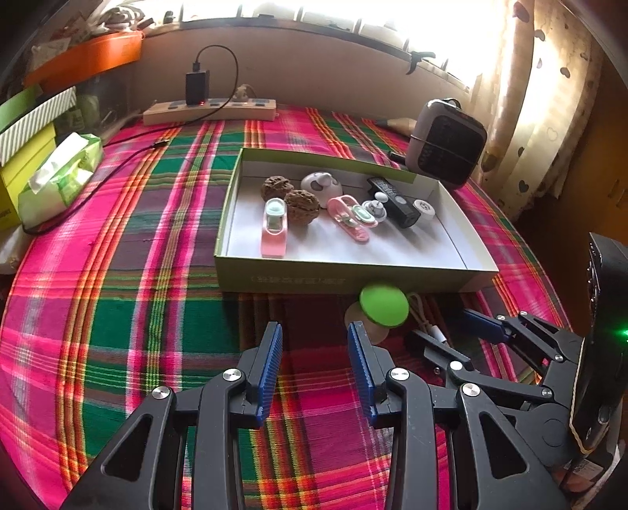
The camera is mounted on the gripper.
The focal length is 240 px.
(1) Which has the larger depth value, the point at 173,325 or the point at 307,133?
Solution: The point at 307,133
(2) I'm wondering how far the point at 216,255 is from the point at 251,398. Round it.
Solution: 8 centimetres
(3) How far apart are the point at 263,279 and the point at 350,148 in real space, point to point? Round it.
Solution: 29 centimetres
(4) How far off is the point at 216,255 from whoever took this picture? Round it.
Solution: 13 centimetres
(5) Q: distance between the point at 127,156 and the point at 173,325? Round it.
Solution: 28 centimetres
